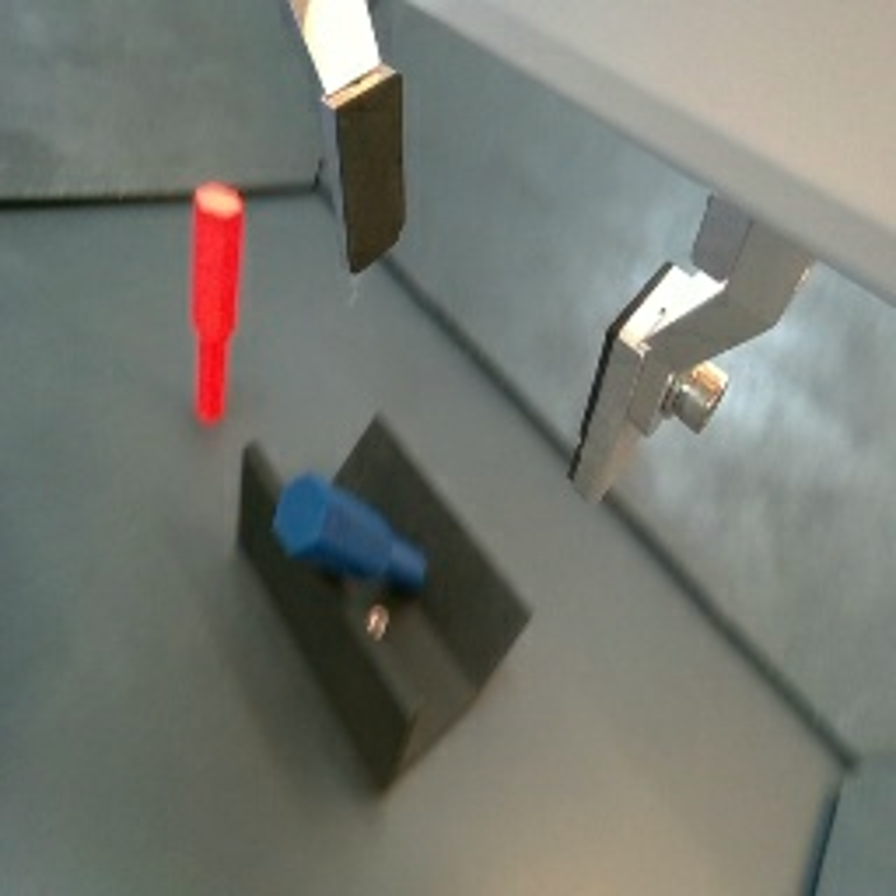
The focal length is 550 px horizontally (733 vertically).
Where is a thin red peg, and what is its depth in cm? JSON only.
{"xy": [215, 299], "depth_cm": 28.0}
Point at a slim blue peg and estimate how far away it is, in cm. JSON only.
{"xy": [355, 537], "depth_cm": 21.1}
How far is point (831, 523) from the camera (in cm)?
34.1
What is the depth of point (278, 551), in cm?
24.5
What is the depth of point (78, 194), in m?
0.403
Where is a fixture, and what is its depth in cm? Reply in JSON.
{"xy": [439, 649], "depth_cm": 26.9}
